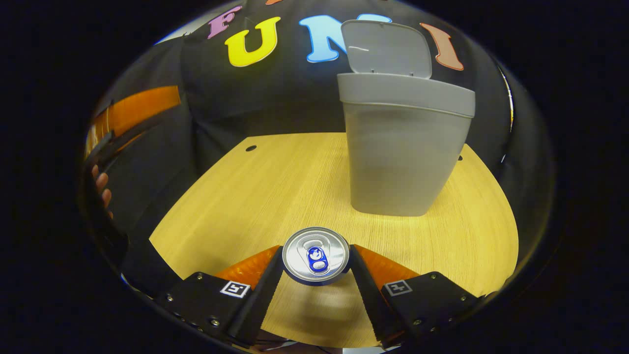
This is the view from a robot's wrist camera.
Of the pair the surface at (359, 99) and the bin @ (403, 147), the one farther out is the bin @ (403, 147).
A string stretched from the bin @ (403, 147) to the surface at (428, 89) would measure 10 cm.
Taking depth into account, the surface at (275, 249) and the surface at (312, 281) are 5 cm apart.
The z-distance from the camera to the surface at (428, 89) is 11 cm.
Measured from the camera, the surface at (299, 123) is 62 cm away.
